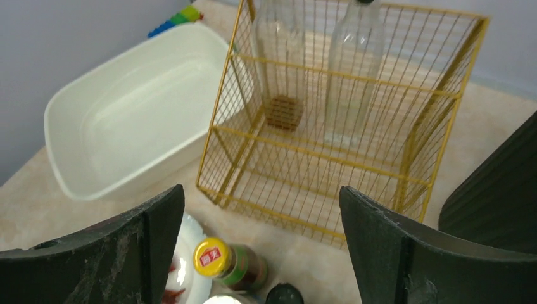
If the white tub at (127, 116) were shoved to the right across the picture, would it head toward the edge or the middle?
the middle

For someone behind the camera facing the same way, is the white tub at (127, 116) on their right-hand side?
no

